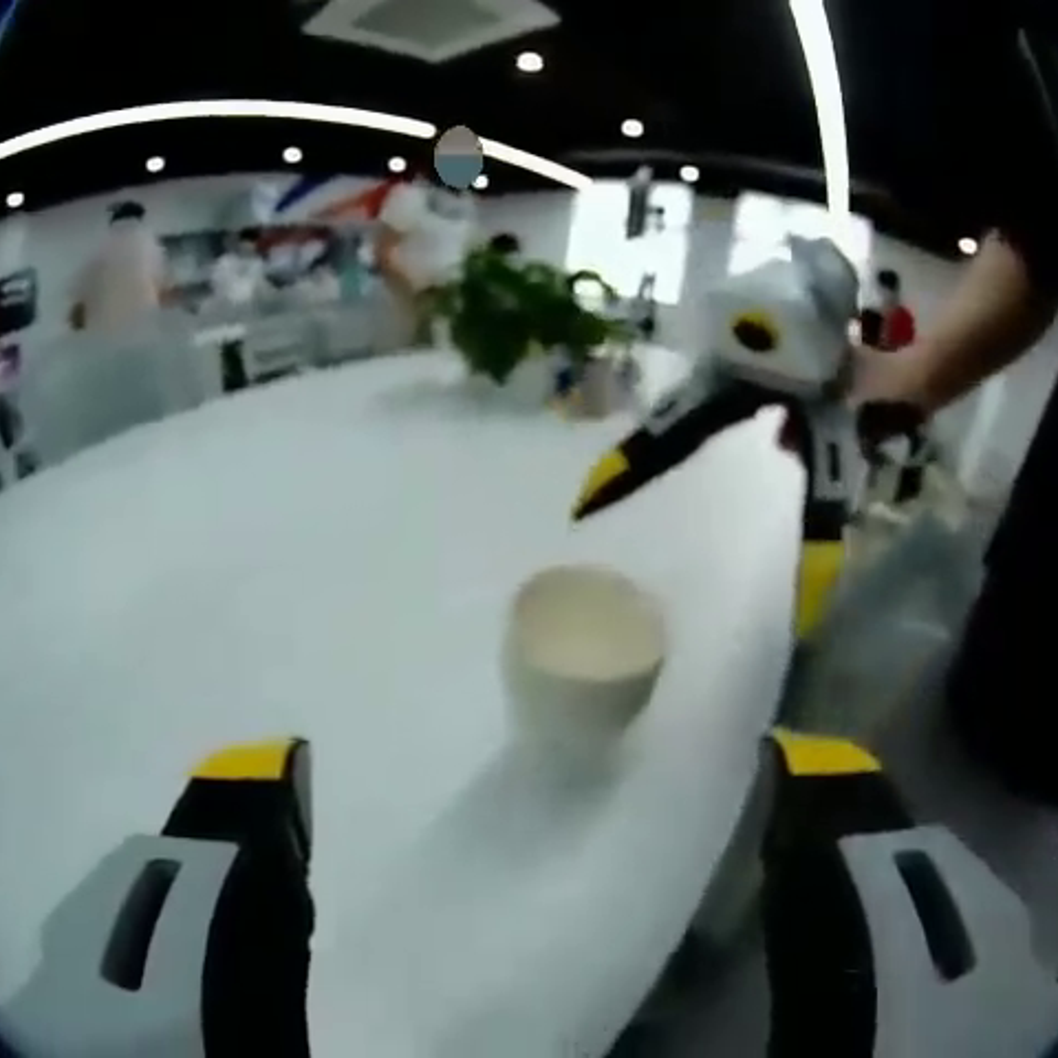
Toward the green leafy plant: does the cream paper cup go closer to the camera or farther from the camera?

Farther.

To get to the cream paper cup, does the green leafy plant need to travel up or down in the frame?

Down.

In terms of width, is the cream paper cup smaller than 20 centimeters? Write 1 for yes and 0 for no.

1

